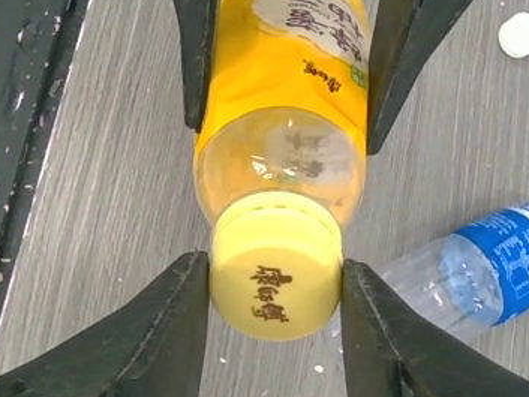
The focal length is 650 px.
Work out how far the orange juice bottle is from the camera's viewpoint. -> Estimated at 166 mm.
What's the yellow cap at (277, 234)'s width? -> roughly 28 mm
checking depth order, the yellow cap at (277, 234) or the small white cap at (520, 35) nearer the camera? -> It's the yellow cap.
